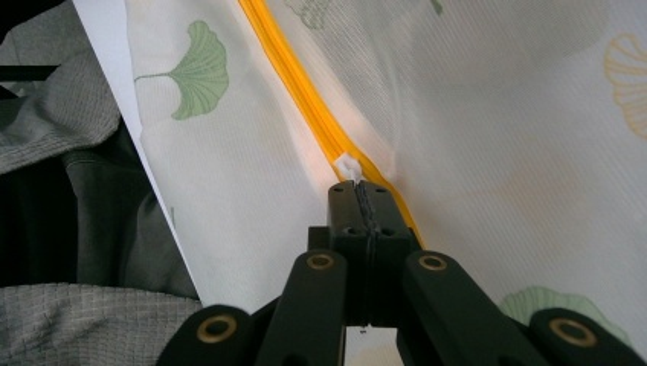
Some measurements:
Camera distance of the orange zipper at (x=295, y=69)?
A. 75 millimeters
B. 114 millimeters
C. 49 millimeters
D. 172 millimeters
D. 172 millimeters

Which is the far one, point (x=115, y=301) or point (x=588, y=32)?
A. point (x=115, y=301)
B. point (x=588, y=32)
A. point (x=115, y=301)

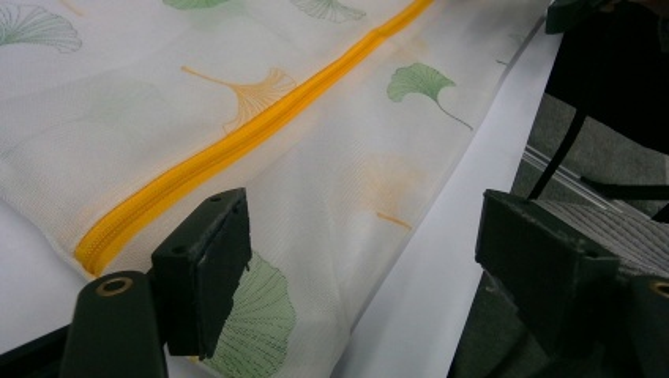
Camera distance of point (x=355, y=251)?
A. 22 millimeters
B. 40 millimeters
C. 74 millimeters
D. 138 millimeters
D. 138 millimeters

Which is the far one, point (x=420, y=37) or point (x=212, y=180)?
A. point (x=212, y=180)
B. point (x=420, y=37)
B. point (x=420, y=37)

